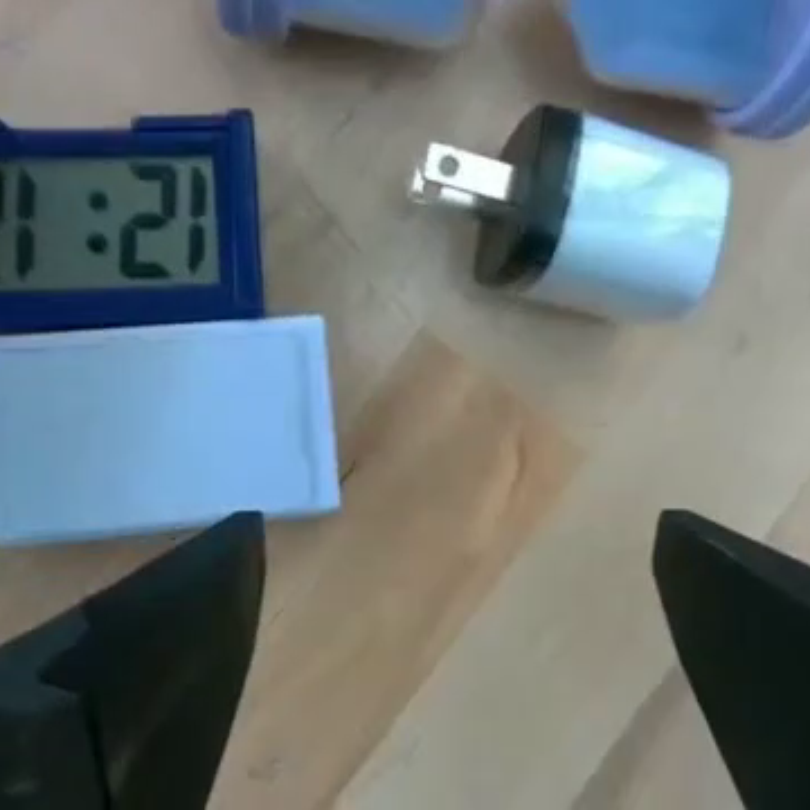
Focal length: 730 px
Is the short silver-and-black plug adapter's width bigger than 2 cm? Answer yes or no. yes
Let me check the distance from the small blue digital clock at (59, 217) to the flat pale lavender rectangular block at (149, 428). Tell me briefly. It's about 3.7 cm.
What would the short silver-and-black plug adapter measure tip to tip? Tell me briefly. Looks like 5.2 cm.
